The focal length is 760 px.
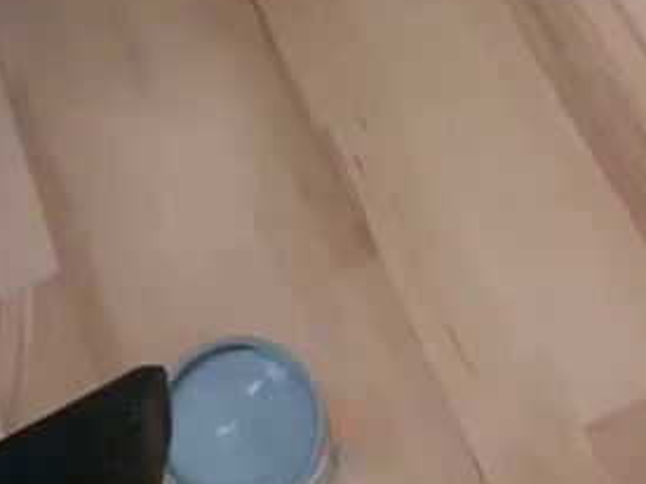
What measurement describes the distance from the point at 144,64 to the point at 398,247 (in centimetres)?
16.5

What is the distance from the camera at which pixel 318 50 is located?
39.0 centimetres

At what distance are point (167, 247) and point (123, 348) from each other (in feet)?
0.166

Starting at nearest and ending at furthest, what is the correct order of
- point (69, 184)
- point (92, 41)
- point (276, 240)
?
point (276, 240)
point (69, 184)
point (92, 41)

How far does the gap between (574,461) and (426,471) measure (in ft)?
0.199

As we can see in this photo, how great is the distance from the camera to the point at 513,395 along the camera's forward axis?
31.8 centimetres

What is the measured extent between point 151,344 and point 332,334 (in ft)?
0.268

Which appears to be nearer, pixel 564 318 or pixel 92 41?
pixel 564 318

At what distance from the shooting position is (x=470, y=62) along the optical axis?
1.238 ft

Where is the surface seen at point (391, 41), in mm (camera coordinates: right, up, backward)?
(35, 101, -387)

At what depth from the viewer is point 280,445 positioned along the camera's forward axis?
0.887 ft

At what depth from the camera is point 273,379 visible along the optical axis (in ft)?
0.917

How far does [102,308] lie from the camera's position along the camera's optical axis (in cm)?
35.5

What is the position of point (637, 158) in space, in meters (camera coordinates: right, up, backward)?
(0.146, 0.039, -0.349)

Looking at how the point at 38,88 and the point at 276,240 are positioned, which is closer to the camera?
the point at 276,240

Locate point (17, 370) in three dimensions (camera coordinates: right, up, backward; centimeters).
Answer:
(-13.7, -5.8, -35.0)

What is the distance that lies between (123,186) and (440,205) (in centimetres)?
15.3

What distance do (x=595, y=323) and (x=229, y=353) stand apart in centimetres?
15.8

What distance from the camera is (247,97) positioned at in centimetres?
38.6

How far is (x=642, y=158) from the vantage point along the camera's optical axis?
0.349m

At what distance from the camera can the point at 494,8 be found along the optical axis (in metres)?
0.387

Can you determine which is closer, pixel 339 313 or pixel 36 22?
pixel 339 313

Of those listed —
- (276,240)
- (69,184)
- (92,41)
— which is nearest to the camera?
(276,240)
